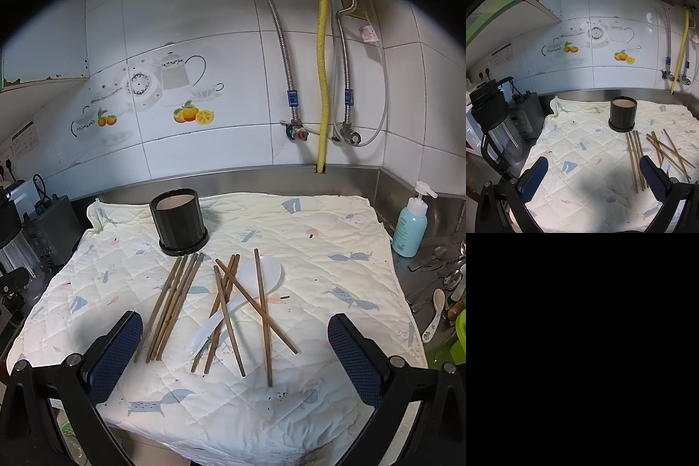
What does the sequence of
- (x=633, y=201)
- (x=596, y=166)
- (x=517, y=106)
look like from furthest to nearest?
1. (x=517, y=106)
2. (x=596, y=166)
3. (x=633, y=201)

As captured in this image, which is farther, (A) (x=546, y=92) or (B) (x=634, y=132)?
(A) (x=546, y=92)

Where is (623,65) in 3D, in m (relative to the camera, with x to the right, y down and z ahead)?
(0.186, -0.246, 0.456)

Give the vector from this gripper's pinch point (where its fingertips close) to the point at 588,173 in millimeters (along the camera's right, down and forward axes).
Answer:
(2, 119, 158)

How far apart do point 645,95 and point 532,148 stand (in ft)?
1.910

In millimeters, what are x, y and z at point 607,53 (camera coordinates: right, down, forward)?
(104, -286, 436)

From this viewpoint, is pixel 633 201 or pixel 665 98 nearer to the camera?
pixel 633 201

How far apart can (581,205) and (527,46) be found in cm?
66.2

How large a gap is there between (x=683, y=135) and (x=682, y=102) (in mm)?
304

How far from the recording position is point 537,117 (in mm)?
452

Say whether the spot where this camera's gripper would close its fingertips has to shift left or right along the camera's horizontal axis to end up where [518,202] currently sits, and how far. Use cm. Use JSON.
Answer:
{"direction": "left", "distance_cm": 5.4}

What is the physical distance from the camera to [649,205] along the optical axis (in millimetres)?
168

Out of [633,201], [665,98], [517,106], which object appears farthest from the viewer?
[665,98]

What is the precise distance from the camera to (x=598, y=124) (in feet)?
1.534

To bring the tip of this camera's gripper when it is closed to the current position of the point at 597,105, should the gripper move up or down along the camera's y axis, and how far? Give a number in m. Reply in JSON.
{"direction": "up", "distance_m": 0.101}

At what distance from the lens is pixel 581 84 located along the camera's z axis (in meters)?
0.529

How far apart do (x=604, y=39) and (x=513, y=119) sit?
507 millimetres

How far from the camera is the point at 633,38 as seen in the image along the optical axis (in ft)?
1.226

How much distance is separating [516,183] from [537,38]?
22.33 inches

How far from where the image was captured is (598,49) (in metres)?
0.429

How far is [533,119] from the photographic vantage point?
1.397 ft

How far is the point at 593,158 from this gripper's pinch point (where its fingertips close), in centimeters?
22.1

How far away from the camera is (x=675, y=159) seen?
0.843ft

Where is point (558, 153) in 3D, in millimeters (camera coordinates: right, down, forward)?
(-83, 124, 361)

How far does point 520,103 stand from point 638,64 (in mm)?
551

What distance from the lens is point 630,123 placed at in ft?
1.303
